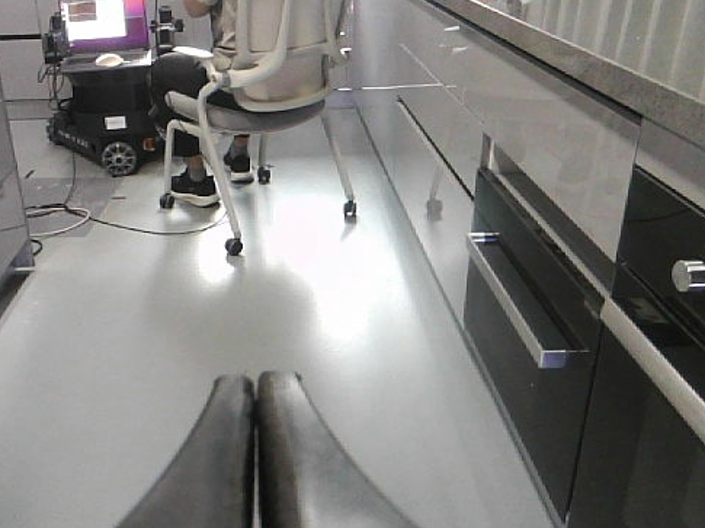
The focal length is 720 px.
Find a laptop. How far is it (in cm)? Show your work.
Pixel: (101, 25)
Edges: (63, 32), (147, 26)
Apparent size = √((147 - 63)² + (32 - 26)²) = 84 px
True size ≈ 35.6 cm
Distance from the camera = focal length × true size / apparent size = 720 × 35.6 / 84 = 305.1 cm
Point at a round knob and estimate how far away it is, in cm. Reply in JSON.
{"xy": [692, 274], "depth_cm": 72.4}
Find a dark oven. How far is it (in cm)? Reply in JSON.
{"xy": [653, 506], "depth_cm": 85.9}
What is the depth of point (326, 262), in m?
2.245
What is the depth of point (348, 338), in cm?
184.6
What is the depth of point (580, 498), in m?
1.084
